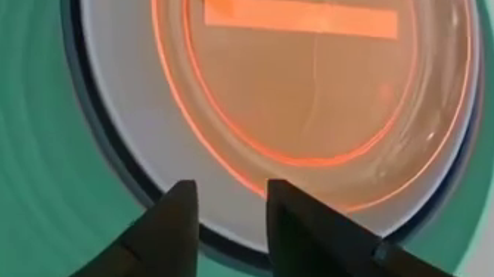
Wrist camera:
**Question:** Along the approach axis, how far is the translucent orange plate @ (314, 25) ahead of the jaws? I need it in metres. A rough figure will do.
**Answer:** Roughly 0.10 m.

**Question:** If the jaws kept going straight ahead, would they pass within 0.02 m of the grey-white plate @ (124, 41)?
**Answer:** No

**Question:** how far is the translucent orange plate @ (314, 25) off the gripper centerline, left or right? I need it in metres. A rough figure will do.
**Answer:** Maybe 0.04 m to the right.

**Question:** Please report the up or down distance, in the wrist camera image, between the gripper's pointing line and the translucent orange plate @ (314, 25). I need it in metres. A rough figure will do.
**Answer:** About 0.02 m up.

